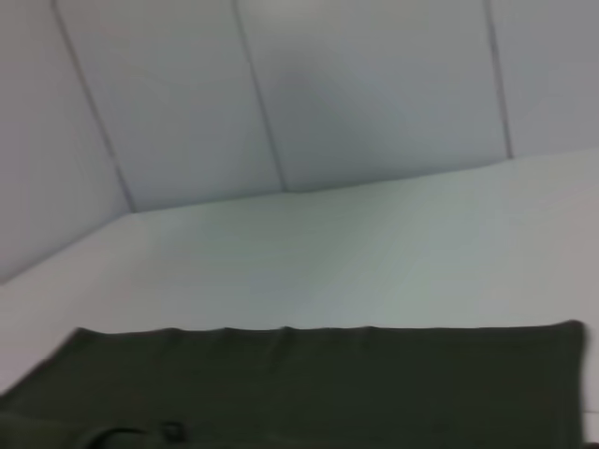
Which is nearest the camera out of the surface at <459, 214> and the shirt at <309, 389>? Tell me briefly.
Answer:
Looks like the shirt at <309, 389>.
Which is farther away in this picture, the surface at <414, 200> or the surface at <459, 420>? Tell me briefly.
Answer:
Probably the surface at <414, 200>.
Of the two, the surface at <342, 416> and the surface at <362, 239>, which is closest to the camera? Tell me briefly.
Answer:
The surface at <342, 416> sits closer.
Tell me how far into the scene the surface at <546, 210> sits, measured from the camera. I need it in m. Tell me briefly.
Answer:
0.662 m, roughly.
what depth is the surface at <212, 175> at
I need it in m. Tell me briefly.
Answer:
Somewhere near 1.077 m.
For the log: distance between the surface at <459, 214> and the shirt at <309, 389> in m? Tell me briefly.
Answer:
Just about 0.364 m.
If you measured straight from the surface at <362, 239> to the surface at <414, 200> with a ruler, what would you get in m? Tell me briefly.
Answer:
It's about 0.135 m.
